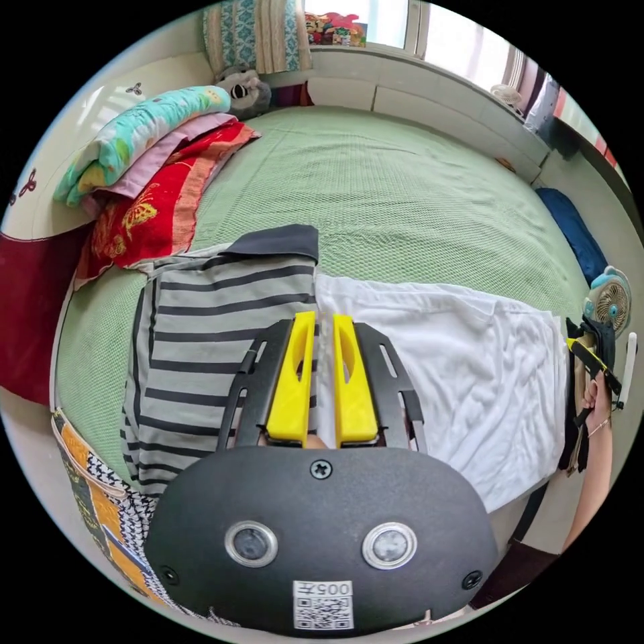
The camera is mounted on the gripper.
Input: Is the surface at (462, 385) farther from the camera than the surface at (166, 421), or is it the other way around?
(1) the surface at (166, 421)
(2) the surface at (462, 385)
Output: (2)
Input: Looking at this photo, is the surface at (260, 429) farther from the camera than the surface at (196, 315)?
(1) No
(2) Yes
Output: (1)
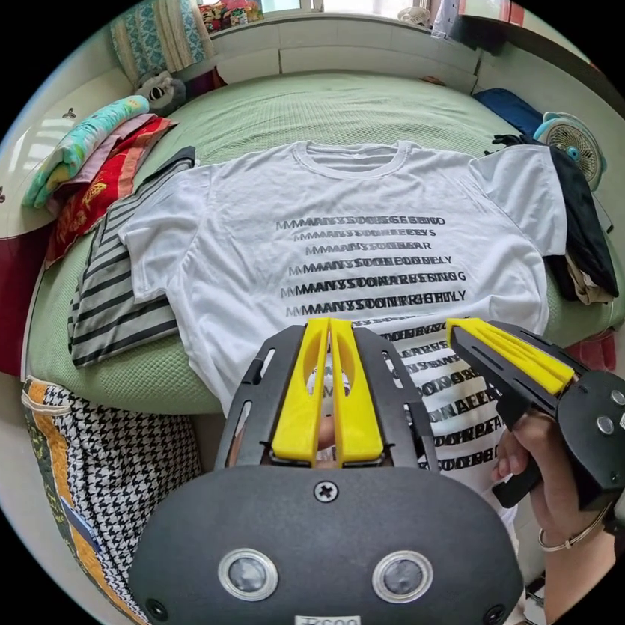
Input: Is the surface at (200, 233) farther from the camera than the surface at (487, 486), or is it the other way around?
(1) the surface at (487, 486)
(2) the surface at (200, 233)
Output: (2)
Input: Looking at this photo, is the surface at (444, 206) farther from the camera than the surface at (165, 328)?
(1) Yes
(2) No
Output: (1)
